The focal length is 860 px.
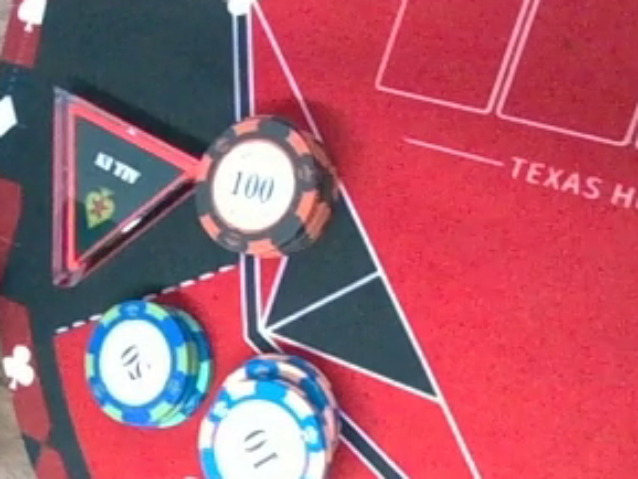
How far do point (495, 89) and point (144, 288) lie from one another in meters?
0.127

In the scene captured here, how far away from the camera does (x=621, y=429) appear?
8.79 inches

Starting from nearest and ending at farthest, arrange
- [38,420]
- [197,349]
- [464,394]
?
[464,394] < [197,349] < [38,420]

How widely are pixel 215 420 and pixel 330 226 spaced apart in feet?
0.221

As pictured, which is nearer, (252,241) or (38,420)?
(252,241)

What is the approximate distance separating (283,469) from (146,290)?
8.1 cm

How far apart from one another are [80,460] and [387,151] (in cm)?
14.7

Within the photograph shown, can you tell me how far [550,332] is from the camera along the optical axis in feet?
0.765

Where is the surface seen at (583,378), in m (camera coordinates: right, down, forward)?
(0.068, 0.036, 0.229)

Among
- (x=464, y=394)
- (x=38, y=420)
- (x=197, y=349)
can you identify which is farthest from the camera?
(x=38, y=420)

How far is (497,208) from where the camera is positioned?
0.243 m

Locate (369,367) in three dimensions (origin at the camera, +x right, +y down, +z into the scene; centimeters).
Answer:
(1.4, 3.7, 25.1)

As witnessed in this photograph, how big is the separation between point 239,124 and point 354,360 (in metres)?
0.078

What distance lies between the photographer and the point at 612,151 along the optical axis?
0.767 feet

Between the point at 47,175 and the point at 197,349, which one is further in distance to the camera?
the point at 47,175

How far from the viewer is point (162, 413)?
0.871 ft

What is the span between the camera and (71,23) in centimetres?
31.1

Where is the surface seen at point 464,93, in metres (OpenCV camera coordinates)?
(0.041, -0.041, 0.251)

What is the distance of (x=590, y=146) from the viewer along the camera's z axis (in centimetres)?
23.6

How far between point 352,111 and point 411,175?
28 millimetres

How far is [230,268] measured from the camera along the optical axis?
0.273 meters

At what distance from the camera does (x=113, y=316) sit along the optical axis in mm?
277

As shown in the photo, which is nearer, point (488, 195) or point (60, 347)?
point (488, 195)
